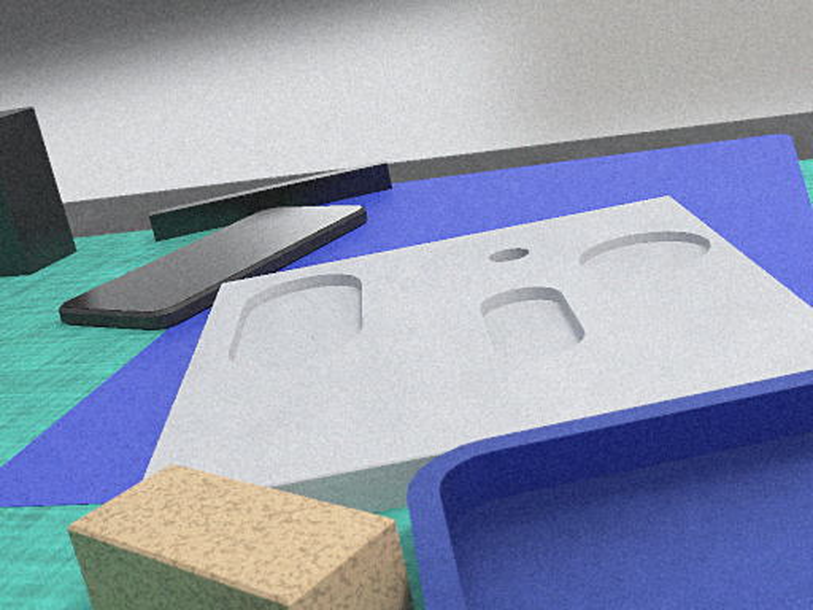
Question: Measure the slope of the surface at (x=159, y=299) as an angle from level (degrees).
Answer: 0 deg

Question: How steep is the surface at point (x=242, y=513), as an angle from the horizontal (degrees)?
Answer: 0 deg

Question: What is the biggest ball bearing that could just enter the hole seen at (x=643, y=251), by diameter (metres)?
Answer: 0.045 metres

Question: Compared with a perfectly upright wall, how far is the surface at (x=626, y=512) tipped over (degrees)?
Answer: 90 deg

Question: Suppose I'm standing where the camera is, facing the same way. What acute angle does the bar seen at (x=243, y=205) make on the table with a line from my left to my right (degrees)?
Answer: 10 deg

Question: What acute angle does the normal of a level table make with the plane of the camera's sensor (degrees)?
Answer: 18 deg

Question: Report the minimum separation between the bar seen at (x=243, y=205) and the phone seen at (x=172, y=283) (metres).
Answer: 0.017 metres

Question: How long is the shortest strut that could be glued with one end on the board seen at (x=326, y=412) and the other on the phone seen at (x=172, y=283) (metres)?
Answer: 0.012 metres

